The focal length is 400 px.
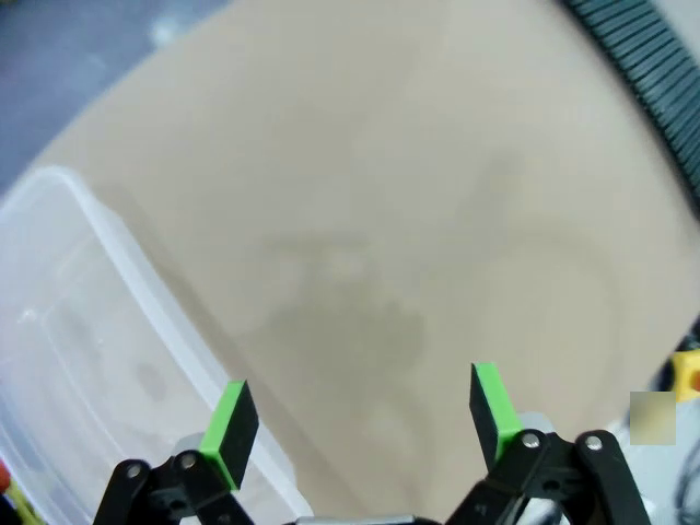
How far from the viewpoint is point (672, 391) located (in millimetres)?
349

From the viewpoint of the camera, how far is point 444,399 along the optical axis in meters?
0.331

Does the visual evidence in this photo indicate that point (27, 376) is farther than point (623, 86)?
No

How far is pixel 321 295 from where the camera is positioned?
12.87 inches

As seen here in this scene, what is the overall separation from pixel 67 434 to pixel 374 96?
0.450m

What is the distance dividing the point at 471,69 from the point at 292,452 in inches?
15.51

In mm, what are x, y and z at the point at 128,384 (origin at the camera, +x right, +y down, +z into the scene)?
(-202, 106, 313)

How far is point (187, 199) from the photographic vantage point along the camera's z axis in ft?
1.061

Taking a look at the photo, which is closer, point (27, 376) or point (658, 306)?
point (27, 376)

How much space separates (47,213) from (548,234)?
49.3cm

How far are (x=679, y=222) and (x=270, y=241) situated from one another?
46.0 cm

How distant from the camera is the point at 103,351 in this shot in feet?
1.025

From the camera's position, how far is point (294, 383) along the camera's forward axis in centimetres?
32.4

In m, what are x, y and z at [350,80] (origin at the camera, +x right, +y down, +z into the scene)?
(0.001, -0.171, 0.334)

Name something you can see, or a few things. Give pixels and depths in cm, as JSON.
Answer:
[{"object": "box", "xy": [77, 350], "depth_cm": 31.1}]

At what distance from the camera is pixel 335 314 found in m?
0.327

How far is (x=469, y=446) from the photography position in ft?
1.087
